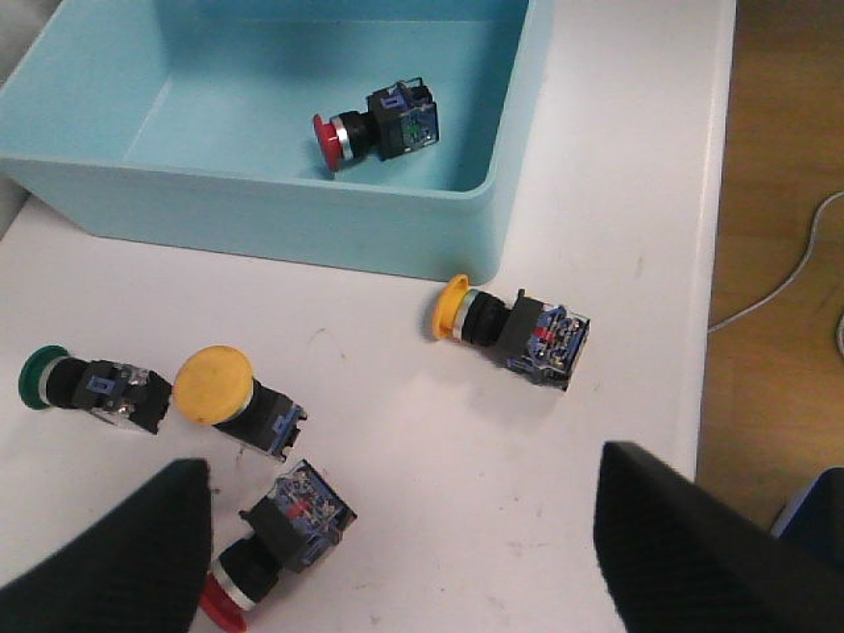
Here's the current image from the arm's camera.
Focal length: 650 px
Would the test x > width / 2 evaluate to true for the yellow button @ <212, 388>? no
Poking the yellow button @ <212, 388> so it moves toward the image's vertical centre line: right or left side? left
